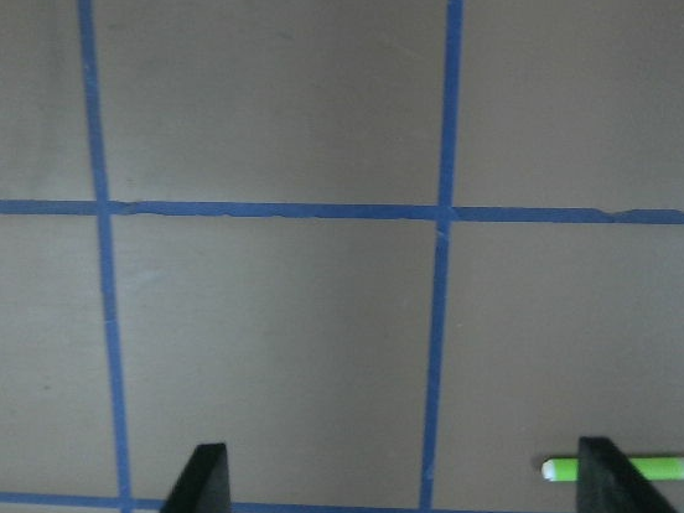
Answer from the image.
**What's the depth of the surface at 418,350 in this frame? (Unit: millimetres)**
Somewhere near 418 mm.

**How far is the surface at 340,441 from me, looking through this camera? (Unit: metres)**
0.443 m, roughly.

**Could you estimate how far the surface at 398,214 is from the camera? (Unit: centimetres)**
I'd say 39.3 cm.

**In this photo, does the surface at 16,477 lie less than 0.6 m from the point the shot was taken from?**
yep

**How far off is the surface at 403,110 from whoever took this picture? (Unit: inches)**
14.7 in.

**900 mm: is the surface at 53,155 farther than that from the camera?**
nope

